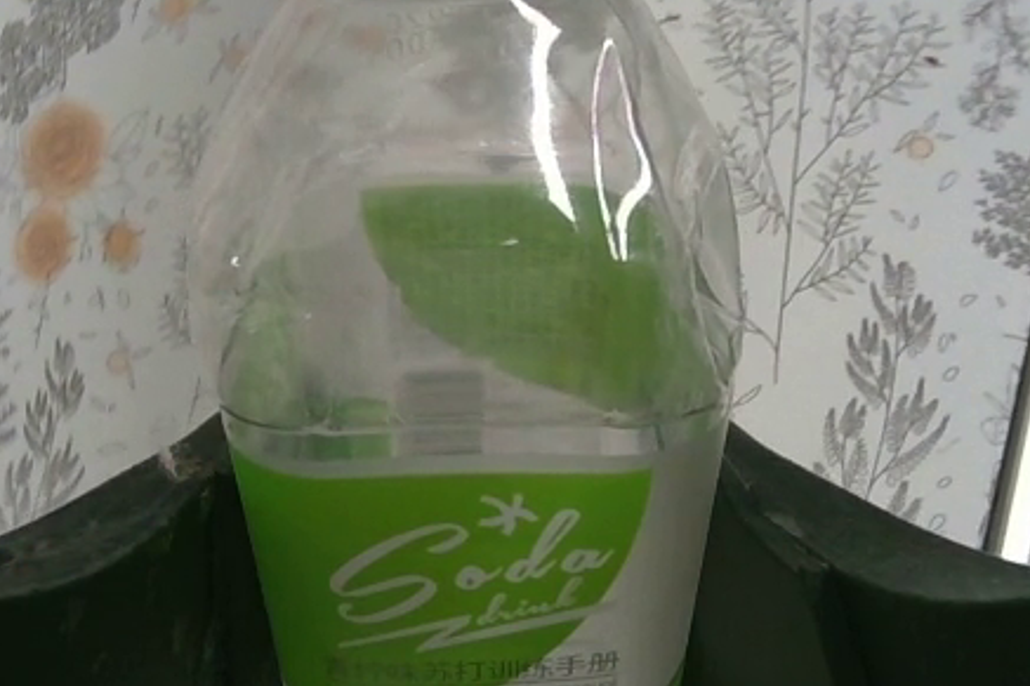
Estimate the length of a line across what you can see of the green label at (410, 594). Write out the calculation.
Actual size ≈ 3.6 cm
Edge pixels: (266, 590), (605, 600)
Size in pixels = sqrt((605 - 266)^2 + (600 - 590)^2) = 339 px
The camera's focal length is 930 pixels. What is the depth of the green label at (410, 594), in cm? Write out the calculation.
Distance = focal length * actual size / size in pixels = 930 * 3.6 / 339 = 9.9 cm
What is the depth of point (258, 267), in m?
0.088
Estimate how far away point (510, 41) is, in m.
0.079
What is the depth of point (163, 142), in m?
0.386
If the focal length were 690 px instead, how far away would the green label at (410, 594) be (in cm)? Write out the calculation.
Distance = focal length * actual size / size in pixels = 690 * 3.6 / 339 = 7.3 cm
